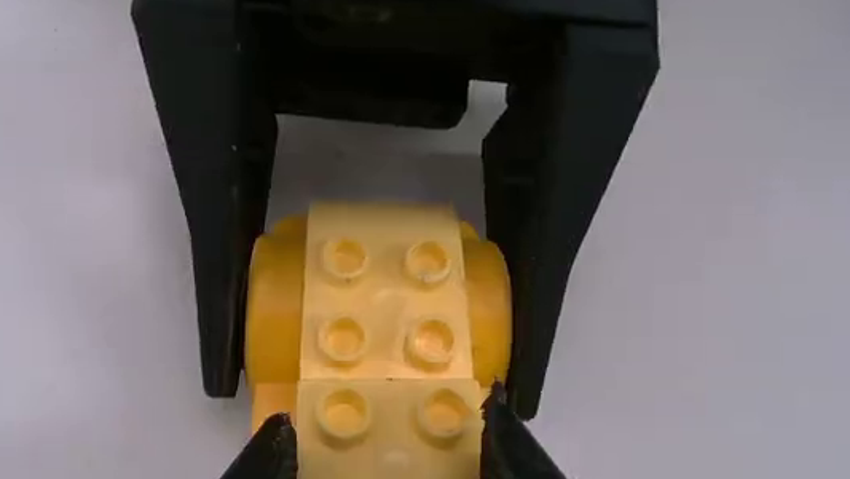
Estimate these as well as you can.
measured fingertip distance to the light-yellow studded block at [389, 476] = 0.2 in
